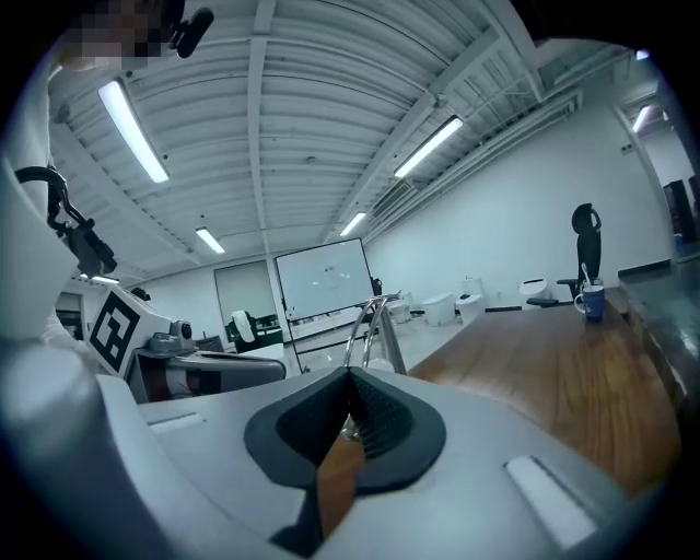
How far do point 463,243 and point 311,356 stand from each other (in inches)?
135.83

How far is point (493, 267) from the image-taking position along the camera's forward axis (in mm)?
2167

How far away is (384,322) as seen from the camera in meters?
0.279

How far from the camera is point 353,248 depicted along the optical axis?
7.072 ft

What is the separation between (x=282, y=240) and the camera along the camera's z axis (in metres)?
3.890

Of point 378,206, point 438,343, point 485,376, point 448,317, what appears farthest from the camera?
point 378,206

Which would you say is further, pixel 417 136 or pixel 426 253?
pixel 426 253

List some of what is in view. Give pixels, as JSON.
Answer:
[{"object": "lamp", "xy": [371, 325]}]

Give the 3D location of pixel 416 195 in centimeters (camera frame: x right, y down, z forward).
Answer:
(128.2, -168.7, 289.9)

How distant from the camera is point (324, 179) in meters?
2.315

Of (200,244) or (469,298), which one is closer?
(469,298)

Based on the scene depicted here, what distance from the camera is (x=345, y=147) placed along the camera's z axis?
176.7 cm

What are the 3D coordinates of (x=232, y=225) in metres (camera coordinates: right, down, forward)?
(-2.248, -1.056, 2.667)

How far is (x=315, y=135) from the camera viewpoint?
4.864 feet

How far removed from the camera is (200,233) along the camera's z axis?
2028 millimetres

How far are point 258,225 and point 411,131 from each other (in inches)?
121.30

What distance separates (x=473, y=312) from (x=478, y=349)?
2.280m

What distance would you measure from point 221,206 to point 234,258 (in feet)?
6.149
